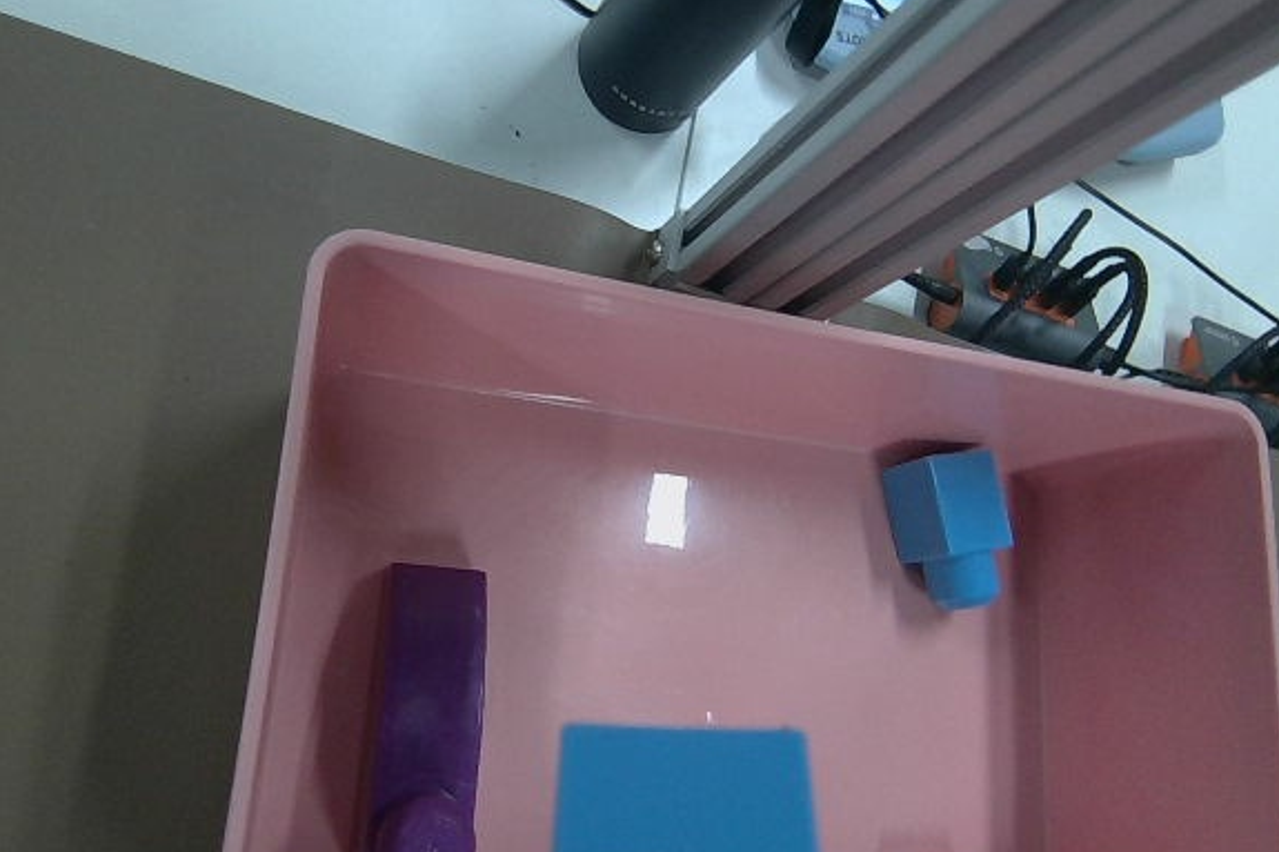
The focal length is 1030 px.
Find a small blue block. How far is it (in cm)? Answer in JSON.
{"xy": [946, 508], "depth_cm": 39.1}
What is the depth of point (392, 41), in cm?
50.9
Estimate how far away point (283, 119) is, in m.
0.373
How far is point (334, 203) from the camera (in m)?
0.371
